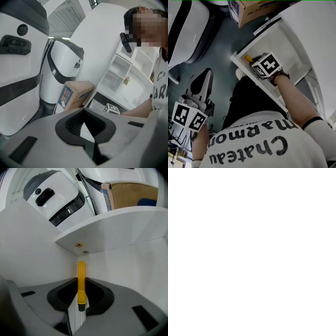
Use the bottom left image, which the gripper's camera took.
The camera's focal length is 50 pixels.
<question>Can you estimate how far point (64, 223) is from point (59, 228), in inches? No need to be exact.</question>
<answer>3 inches</answer>
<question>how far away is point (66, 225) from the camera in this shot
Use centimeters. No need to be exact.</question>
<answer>45 centimeters</answer>
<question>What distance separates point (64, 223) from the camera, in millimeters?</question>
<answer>423 millimeters</answer>
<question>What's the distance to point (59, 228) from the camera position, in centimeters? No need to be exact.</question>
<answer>45 centimeters</answer>
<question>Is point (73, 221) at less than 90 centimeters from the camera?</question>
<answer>Yes</answer>
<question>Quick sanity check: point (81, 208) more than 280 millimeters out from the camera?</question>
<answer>Yes</answer>
